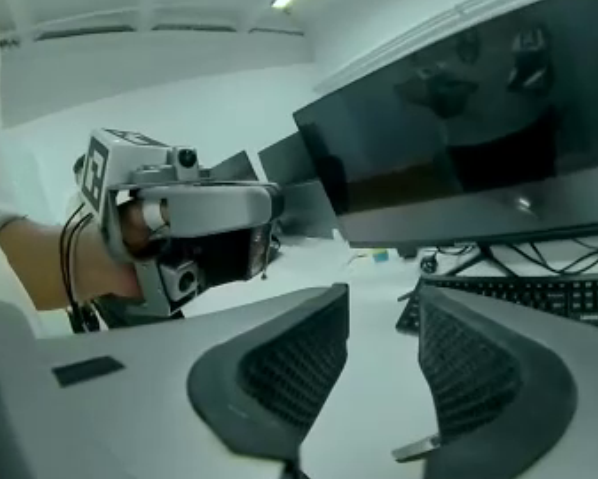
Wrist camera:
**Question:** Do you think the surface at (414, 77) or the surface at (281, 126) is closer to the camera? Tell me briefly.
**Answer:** The surface at (414, 77) is closer.

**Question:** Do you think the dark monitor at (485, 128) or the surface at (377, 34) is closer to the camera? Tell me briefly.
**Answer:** The dark monitor at (485, 128) is closer.

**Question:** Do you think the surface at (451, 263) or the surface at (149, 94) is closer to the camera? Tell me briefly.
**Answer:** The surface at (451, 263) is closer.

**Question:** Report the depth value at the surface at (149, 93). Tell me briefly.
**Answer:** It's about 10.1 feet away.

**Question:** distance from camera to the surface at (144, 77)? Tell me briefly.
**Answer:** Around 9.9 feet.

